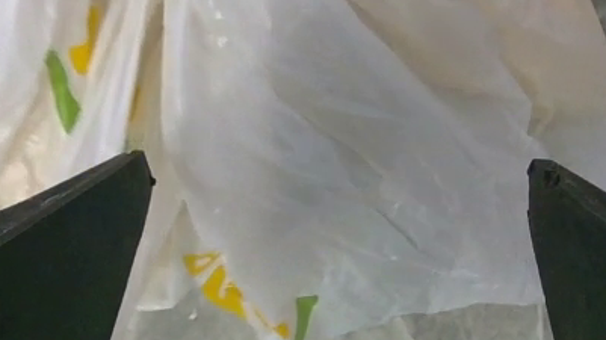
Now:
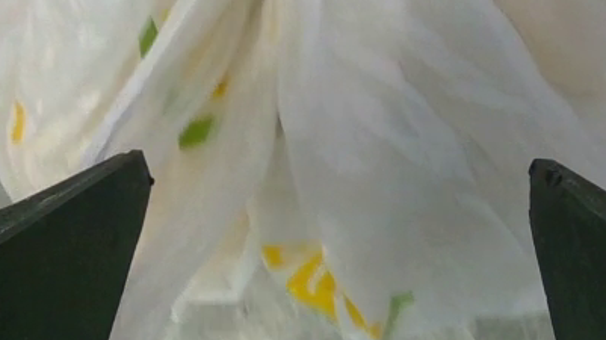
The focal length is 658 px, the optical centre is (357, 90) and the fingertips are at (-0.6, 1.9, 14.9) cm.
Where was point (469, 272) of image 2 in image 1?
[368, 274]
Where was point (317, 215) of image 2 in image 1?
[200, 226]
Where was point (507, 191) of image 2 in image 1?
[393, 196]
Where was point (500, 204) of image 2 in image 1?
[388, 210]
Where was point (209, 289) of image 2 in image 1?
[151, 297]
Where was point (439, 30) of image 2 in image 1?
[303, 48]
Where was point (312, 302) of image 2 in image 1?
[226, 307]
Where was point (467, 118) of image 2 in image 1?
[343, 128]
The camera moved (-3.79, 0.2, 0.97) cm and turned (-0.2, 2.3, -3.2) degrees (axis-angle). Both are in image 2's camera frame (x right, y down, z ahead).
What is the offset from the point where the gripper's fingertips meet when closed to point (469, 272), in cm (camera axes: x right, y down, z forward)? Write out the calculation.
Same point in image 1: (368, 274)
Lens distortion: small
With the camera's turn undone = (368, 274) rotated by (0.2, -2.3, 3.2) degrees = (331, 271)
Parallax in x = 331 - 469 = -138 px
Pixels from centre = 331 - 357 = -26 px
Depth = (focal length * move right - pixels from centre * move ahead) / parallax = (658 * (-3.79) - (-26) * 0.97) / (-138) = (-2493.82 - (-25.22)) / (-138) = -2468.6 / (-138) = 17.9 cm
Right of the camera = (x - centre x) * depth / focal length = (469 - 357) * 17.9 / 658 = 3.0 cm
Down from the camera = (y - centre y) * depth / focal length = (272 - 90) * 17.9 / 658 = 5.0 cm
From the fingertips = (right, down, depth) - fingertips = (3.0, 5.0, 17.9) - (-0.6, 1.9, 14.9) = (3.6, 3.1, 3.0) cm
Between the fingers? no
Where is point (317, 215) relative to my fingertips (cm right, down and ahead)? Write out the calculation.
Same point in image 1: (200, 226)
Lens distortion: small
With the camera's turn undone = (200, 226) rotated by (0.2, -2.3, 3.2) degrees = (165, 215)
Parallax in x = 165 - 317 = -152 px
Pixels from centre = 165 - 357 = -192 px
Depth = (focal length * move right - pixels from centre * move ahead) / parallax = (658 * (-3.79) - (-192) * 0.97) / (-152) = (-2493.82 - (-186.24)) / (-152) = -2307.58 / (-152) = 15.2 cm
Right of the camera = (x - centre x) * depth / focal length = (317 - 357) * 15.2 / 658 = -0.9 cm
Down from the camera = (y - centre y) * depth / focal length = (215 - 90) * 15.2 / 658 = 2.9 cm
From the fingertips = (right, down, depth) - fingertips = (-0.9, 2.9, 15.2) - (-0.6, 1.9, 14.9) = (-0.3, 1.0, 0.3) cm
Between the fingers? yes
